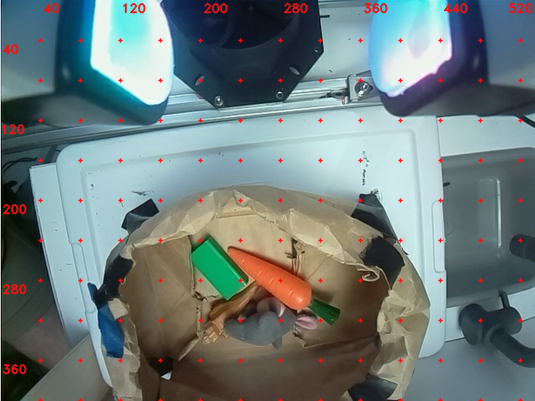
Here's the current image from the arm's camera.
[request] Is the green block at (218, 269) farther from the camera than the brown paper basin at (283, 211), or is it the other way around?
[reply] The green block
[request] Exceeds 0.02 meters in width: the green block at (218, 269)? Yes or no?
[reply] Yes
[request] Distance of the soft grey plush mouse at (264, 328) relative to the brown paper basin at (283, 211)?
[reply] Around 0.135 meters
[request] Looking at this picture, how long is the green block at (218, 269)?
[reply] Around 0.062 meters
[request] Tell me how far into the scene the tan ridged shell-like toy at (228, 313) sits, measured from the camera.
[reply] Around 0.276 meters
